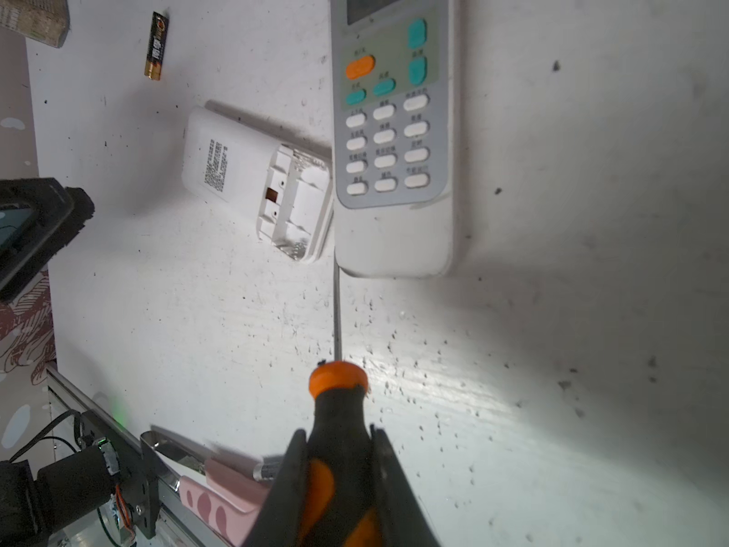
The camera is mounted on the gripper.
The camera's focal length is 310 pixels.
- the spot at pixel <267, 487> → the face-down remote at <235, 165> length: 0.193 m
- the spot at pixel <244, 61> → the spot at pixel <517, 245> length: 0.185 m
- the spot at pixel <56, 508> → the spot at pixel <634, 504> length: 0.459 m
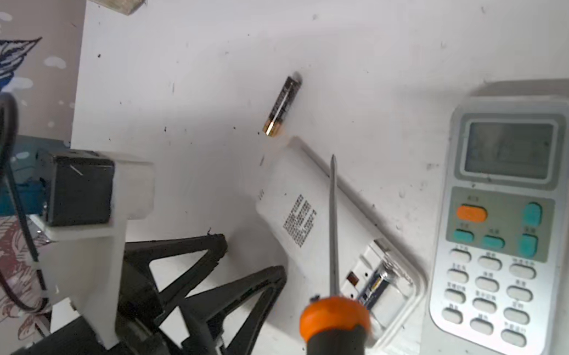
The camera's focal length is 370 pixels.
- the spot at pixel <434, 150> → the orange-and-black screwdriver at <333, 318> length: 0.128 m
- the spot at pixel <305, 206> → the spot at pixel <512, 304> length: 0.126 m
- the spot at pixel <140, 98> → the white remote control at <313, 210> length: 0.302 m
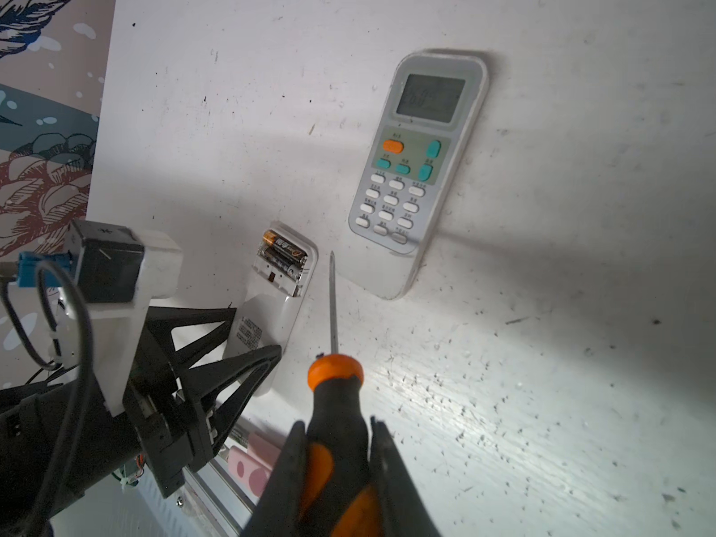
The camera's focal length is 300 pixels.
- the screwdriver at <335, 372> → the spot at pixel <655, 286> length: 0.146 m
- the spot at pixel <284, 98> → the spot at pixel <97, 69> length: 0.460 m
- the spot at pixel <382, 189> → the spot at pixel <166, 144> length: 0.301 m
